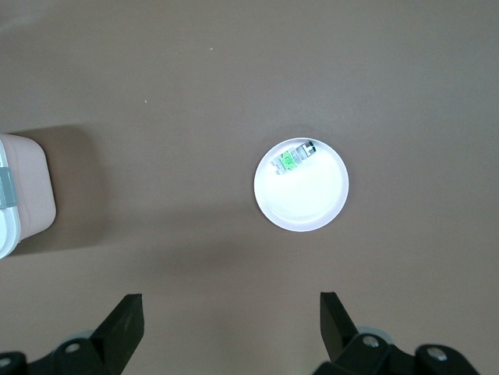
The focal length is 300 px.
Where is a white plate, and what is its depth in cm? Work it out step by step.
Location: (300, 199)
Opposite edges: (254, 185), (348, 185)
Apparent size = 348 - 254 = 94 px
Physical size ≈ 18.4 cm
Depth = focal length · physical size / apparent size = 300 · 18.4 / 94 = 58.7 cm
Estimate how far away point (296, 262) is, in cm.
62.5
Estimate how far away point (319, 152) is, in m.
0.59
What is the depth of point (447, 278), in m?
0.61
